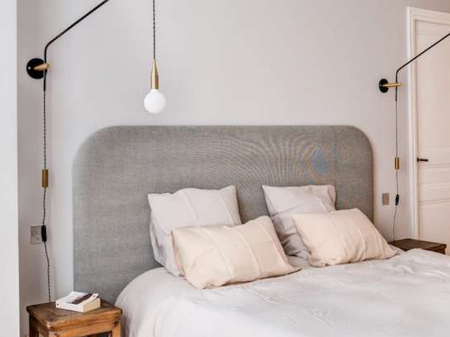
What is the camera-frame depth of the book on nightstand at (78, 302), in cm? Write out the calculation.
Opposite edges: (55, 301), (101, 305)
Actual span parallel to the image plane: about 19.3 cm
Apparent span = sqrt((101 - 55)^2 + (305 - 301)^2) = 46 px
Focal length: about 690 px
Distance from the camera = focal length * actual span / apparent span = 690 * 19.3 / 46 = 289.5 cm
